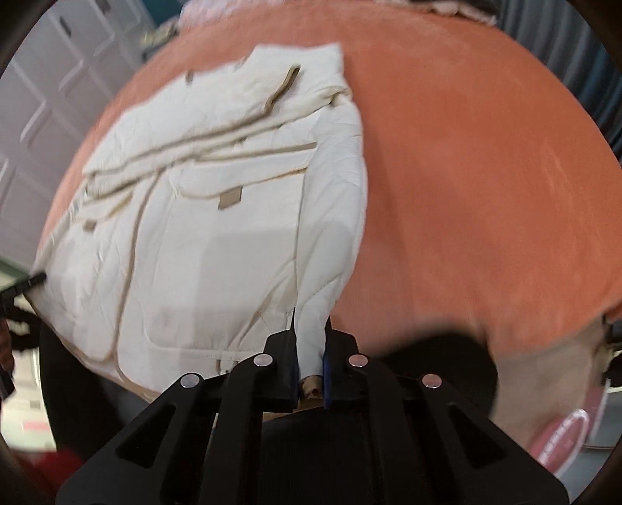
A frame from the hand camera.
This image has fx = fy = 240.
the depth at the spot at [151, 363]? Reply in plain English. 17.2 centimetres from the camera.
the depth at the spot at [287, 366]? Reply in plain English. 7.7 centimetres from the camera.
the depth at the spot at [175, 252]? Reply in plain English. 21.2 centimetres from the camera.
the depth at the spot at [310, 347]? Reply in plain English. 9.1 centimetres from the camera.
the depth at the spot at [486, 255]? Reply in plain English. 19.0 centimetres from the camera.
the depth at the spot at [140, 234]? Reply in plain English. 22.2 centimetres from the camera.
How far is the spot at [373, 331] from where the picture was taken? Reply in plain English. Roughly 18.5 centimetres from the viewpoint.
